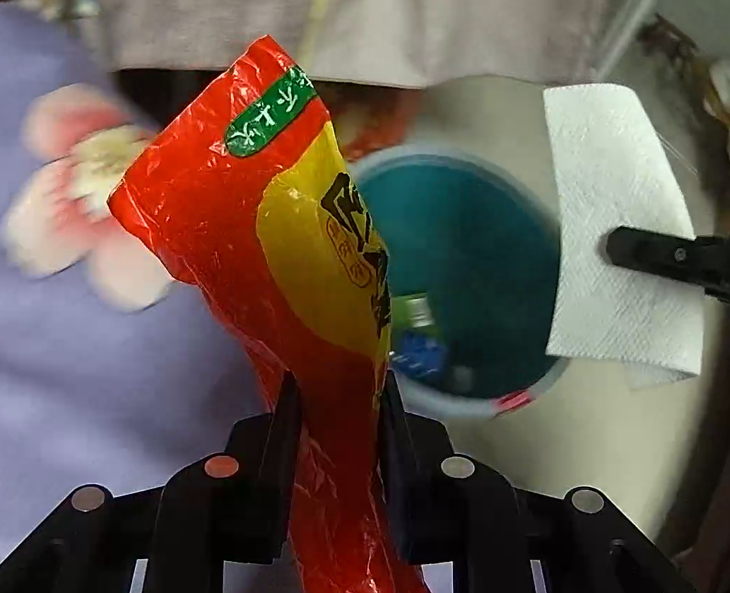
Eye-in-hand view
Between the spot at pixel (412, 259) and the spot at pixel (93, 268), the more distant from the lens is the spot at pixel (412, 259).
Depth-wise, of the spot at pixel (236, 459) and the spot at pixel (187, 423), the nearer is the spot at pixel (236, 459).
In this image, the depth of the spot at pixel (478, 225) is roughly 423mm.
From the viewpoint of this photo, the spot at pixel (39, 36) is 227mm away.
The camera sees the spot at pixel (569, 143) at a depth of 184mm.
